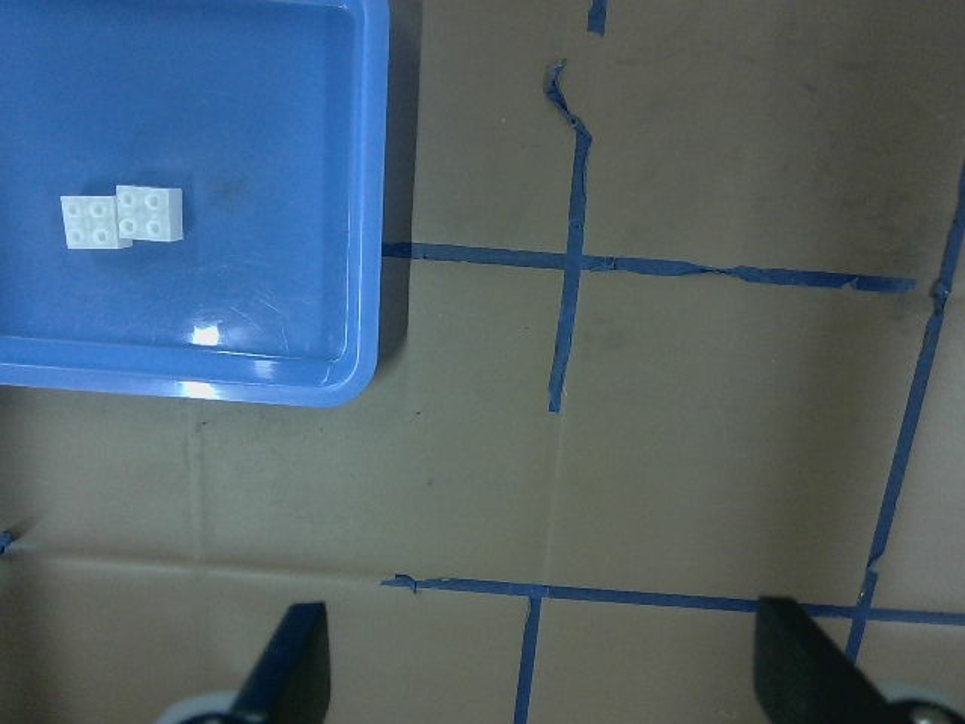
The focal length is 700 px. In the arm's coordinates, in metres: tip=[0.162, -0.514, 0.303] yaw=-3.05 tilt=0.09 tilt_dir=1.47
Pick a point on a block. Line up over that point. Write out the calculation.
Block: pixel (148, 211)
Where the gripper would land: (512, 358)
Error right in the image: about -0.219 m
Error up in the image: about 0.098 m
Image right, in the arm's axes = (cos(yaw), sin(yaw)) = (cos(-3.05), sin(-3.05)) = (-0.996, -0.091)
Image up, in the arm's axes = (-sin(yaw), cos(yaw)) = (0.091, -0.996)
Move = error right * image right + error up * image up = -0.219 * (-0.996, -0.091) + 0.098 * (0.091, -0.996) = (0.227, -0.078) m
Target = tip + move = (0.162, -0.514) + (0.227, -0.078) = (0.389, -0.592) m
Length of the move = sqrt(0.227^2 + (-0.078)^2) = 0.240 m
Lined up before the move (within 0.02 m)? 0.240 >= 0.02, so no
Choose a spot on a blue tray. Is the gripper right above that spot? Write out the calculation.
Blue tray: pixel (246, 104)
Where the gripper would land: (512, 358)
Error right in the image: about -0.160 m
Error up in the image: about 0.161 m
Image right, in the arm's axes = (cos(yaw), sin(yaw)) = (cos(-3.05), sin(-3.05)) = (-0.996, -0.091)
Image up, in the arm's axes = (-sin(yaw), cos(yaw)) = (0.091, -0.996)
Move = error right * image right + error up * image up = -0.160 * (-0.996, -0.091) + 0.161 * (0.091, -0.996) = (0.174, -0.146) m
Target = tip + move = (0.162, -0.514) + (0.174, -0.146) = (0.336, -0.660) m
Length of the move = sqrt(0.174^2 + (-0.146)^2) = 0.227 m
Lined up (within 0.02 m)? 0.227 >= 0.02, so no
